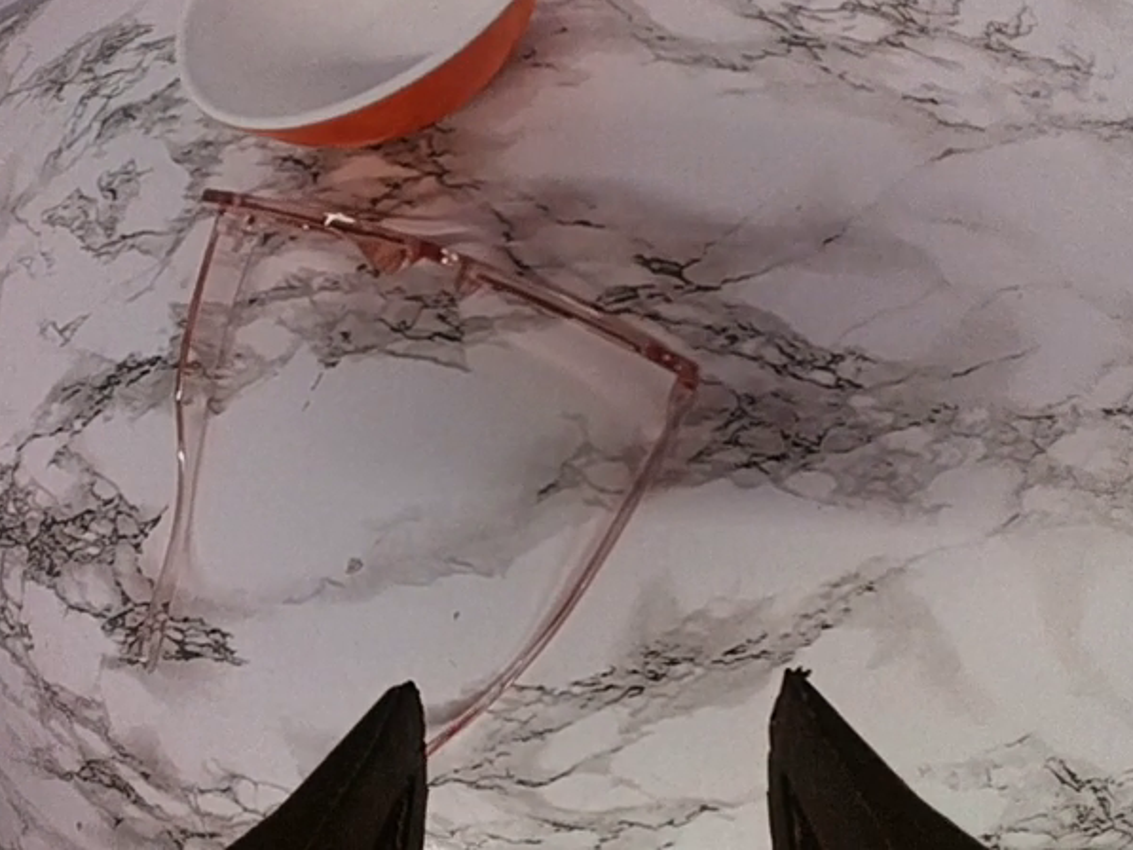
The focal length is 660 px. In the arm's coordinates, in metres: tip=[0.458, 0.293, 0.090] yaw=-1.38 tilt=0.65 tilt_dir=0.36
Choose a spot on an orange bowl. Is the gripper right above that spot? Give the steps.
Orange bowl: pixel (315, 42)
Spot straight below the gripper: (630, 636)
Error right in the image ≈ -0.096 m
Error up in the image ≈ 0.183 m
Image right, in the arm's axes = (cos(yaw), sin(yaw)) = (cos(-1.38), sin(-1.38)) = (0.190, -0.982)
Image up, in the arm's axes = (-sin(yaw), cos(yaw)) = (0.982, 0.190)
Move = error right · image right + error up · image up = -0.096 · (0.190, -0.982) + 0.183 · (0.982, 0.190) = (0.161, 0.129) m
New position = tip + move = (0.458, 0.293) + (0.161, 0.129) = (0.619, 0.422) m
Distance to move = √(0.161² + 0.129²) = 0.206 m
Lined up (within 0.02 m)? 0.206 ≥ 0.02, so no
